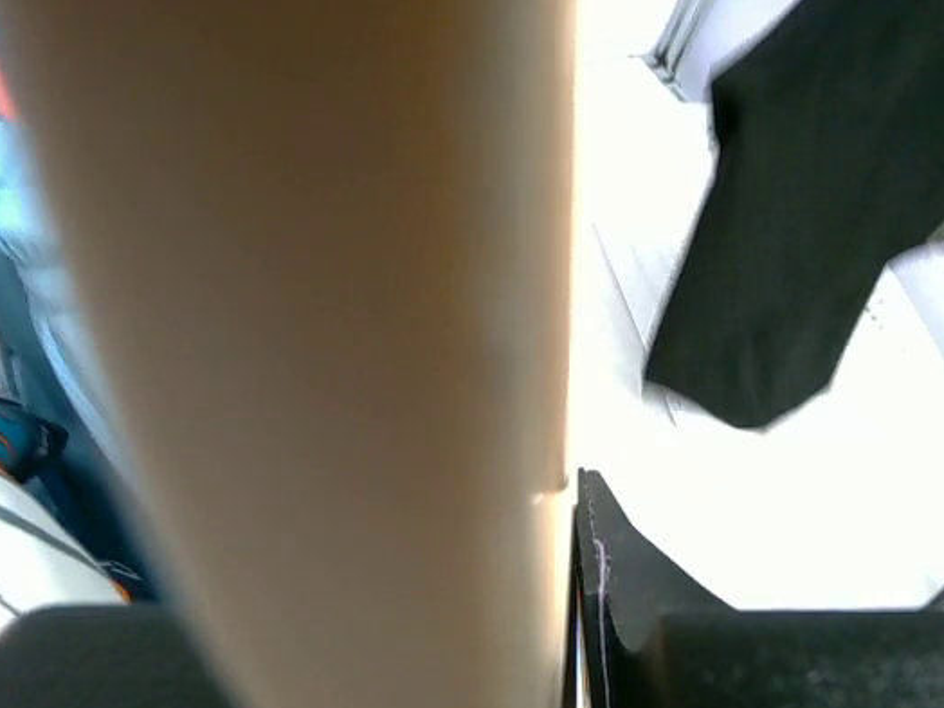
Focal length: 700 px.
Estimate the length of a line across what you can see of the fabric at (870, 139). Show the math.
Real size ~ 15.5 cm
Endpoints: (775, 27), (942, 224)
Size in the image = sqrt((942 - 775)**2 + (224 - 27)**2) = 258 px
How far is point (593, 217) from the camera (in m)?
0.728
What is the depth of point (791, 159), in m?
0.412
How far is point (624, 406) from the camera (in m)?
0.621
